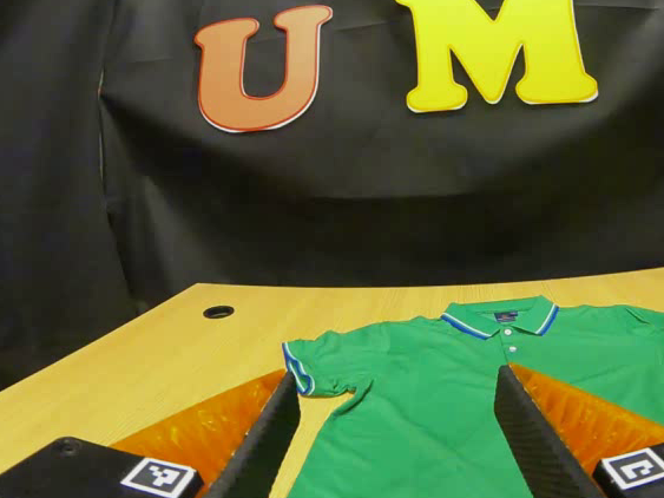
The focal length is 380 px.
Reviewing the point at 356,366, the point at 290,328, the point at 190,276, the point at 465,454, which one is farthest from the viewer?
the point at 190,276

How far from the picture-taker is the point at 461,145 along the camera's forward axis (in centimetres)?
53.1

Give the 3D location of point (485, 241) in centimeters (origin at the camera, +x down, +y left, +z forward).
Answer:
(-1.1, -24.5, 57.1)

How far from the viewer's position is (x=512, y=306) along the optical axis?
44.0 cm

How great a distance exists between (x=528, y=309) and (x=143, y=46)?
37.38 inches

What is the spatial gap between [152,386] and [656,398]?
1.668 ft

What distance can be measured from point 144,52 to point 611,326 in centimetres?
102.4

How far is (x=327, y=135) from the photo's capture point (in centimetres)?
61.1

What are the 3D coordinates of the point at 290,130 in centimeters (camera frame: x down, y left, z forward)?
(-23.1, 7.8, 63.1)

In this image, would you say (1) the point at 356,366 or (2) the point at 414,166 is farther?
(2) the point at 414,166

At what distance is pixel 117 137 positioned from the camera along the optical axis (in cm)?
75.8

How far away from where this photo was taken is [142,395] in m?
0.37

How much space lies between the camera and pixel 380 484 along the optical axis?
0.21 metres

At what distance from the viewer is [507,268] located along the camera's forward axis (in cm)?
57.3

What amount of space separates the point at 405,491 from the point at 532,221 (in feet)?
1.59

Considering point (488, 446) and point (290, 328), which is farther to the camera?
point (290, 328)

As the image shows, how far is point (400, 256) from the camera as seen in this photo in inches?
24.93
